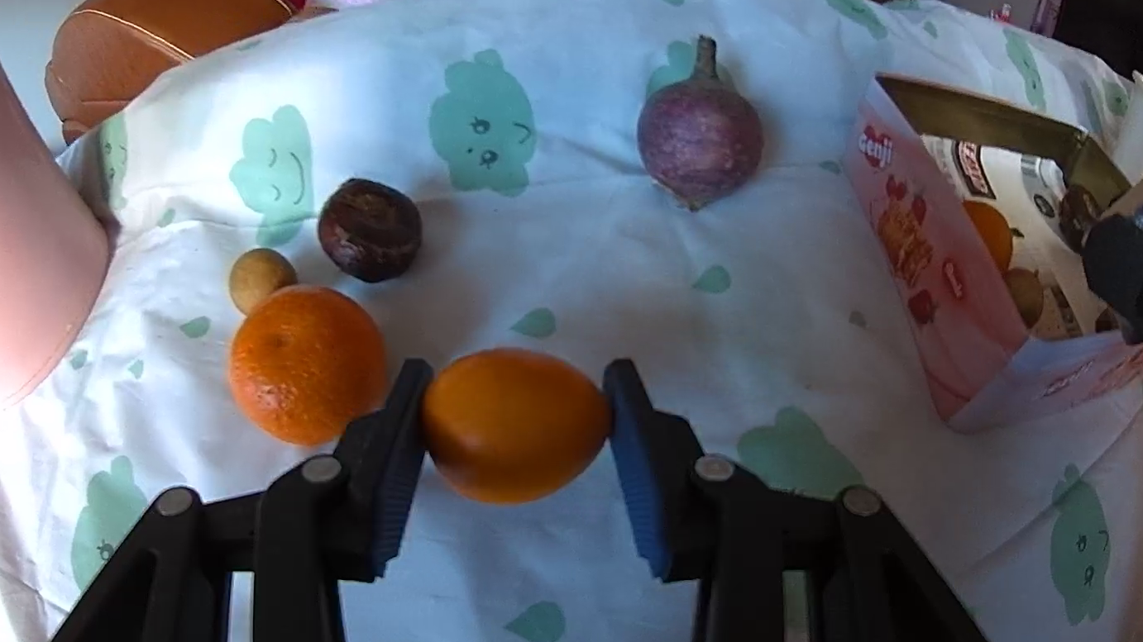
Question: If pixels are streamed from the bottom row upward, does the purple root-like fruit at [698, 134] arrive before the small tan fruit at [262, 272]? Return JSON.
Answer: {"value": "no"}

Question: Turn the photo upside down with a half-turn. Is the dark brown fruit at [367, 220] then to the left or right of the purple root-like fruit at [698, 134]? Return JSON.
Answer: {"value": "right"}

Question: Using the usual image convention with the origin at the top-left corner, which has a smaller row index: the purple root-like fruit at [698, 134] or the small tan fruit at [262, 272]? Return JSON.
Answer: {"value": "the purple root-like fruit"}

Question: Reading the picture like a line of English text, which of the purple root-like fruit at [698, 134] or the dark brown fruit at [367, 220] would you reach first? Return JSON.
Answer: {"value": "the dark brown fruit"}

